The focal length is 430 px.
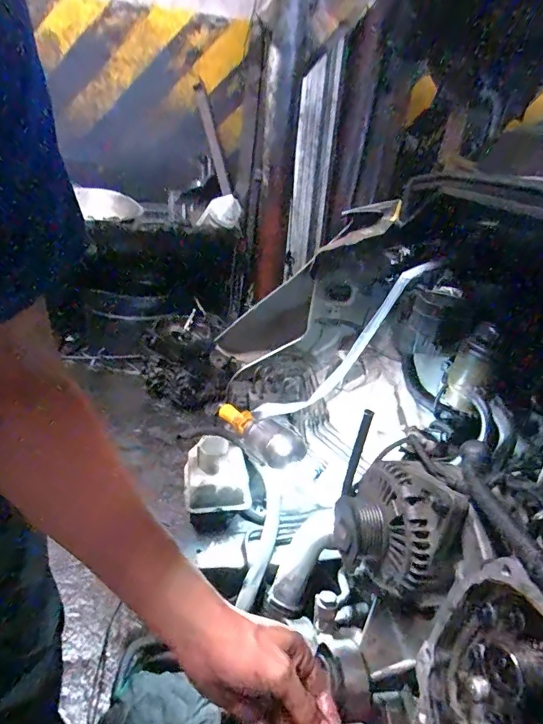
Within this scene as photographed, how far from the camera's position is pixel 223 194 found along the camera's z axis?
6.718 feet

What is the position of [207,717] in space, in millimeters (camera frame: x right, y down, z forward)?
(-94, 519, 626)

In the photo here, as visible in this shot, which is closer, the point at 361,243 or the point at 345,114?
the point at 361,243

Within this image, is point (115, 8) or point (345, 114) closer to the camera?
point (345, 114)

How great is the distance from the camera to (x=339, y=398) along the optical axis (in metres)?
0.939

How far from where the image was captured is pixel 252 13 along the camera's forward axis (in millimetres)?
1673

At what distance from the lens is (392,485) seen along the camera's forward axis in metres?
0.436

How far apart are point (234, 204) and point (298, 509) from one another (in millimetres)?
1587

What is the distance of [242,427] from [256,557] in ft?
0.758

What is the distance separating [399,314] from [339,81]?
1237 mm

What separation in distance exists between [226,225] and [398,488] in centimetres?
178.3

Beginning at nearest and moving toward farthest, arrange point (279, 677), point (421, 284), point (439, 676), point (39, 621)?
point (279, 677) < point (439, 676) < point (39, 621) < point (421, 284)

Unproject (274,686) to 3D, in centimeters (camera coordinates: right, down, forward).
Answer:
(0.2, 25.2, 33.4)

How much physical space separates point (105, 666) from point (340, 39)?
206.2cm

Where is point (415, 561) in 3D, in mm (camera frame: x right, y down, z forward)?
(134, 185, 399)

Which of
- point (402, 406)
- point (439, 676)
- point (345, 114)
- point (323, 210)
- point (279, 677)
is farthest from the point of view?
point (323, 210)

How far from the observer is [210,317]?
2.096m

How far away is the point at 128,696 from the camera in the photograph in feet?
2.124

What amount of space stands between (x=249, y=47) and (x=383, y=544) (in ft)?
6.650

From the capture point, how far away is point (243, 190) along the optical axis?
1.991 metres

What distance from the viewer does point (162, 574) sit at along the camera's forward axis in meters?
0.362

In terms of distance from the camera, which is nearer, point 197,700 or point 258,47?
point 197,700

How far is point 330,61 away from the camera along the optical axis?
1600mm
